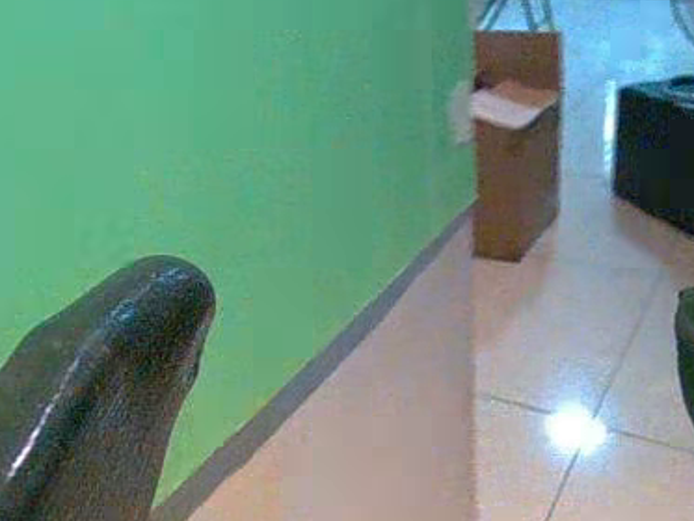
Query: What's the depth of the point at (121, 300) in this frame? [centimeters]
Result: 8.5 centimeters.
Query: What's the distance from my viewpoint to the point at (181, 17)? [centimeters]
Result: 27.3 centimeters.
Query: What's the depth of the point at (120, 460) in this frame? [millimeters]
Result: 78 millimeters.
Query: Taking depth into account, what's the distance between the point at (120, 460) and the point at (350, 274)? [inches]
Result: 13.5 inches.
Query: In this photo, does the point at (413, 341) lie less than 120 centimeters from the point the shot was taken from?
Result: Yes.
